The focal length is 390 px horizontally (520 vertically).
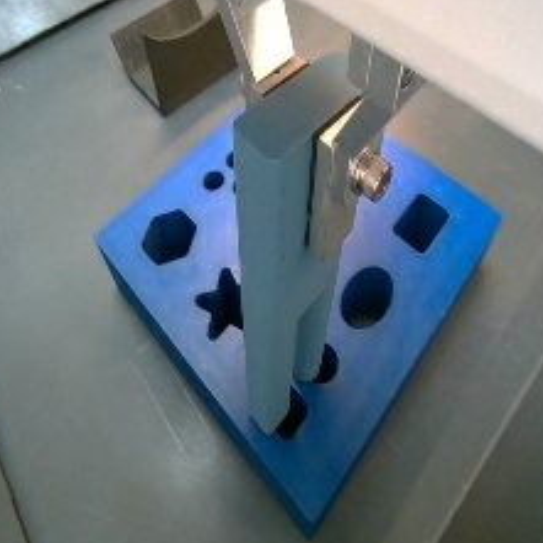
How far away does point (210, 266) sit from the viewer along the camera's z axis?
0.29 m

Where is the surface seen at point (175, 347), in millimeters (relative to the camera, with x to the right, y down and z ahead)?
(-65, 39, 260)

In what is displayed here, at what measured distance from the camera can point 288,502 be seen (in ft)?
0.74

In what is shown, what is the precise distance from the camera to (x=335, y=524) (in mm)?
248

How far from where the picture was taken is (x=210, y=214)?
310 mm

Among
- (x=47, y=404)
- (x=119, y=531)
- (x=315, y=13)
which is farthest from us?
(x=315, y=13)

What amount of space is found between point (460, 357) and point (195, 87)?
36.2 cm

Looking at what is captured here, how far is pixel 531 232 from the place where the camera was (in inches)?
13.82

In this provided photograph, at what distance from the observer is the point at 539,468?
0.687ft

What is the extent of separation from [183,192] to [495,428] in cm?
27.6

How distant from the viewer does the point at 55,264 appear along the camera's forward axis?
0.36 meters

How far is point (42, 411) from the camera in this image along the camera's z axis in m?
0.29

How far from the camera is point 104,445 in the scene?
0.28 m

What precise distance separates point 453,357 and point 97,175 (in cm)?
37.0

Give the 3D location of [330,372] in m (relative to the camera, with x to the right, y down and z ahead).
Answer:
(0.041, 0.053, 0.267)

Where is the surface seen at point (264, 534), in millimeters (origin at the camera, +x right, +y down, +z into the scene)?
(-5, 130, 248)

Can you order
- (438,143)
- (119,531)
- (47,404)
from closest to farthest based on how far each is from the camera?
(119,531), (47,404), (438,143)

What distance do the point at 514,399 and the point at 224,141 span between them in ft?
0.93

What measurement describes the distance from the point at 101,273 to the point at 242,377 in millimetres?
180

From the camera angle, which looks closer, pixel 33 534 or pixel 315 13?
pixel 33 534

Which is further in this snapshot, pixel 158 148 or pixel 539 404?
pixel 158 148

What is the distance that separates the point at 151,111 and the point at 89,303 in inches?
7.95
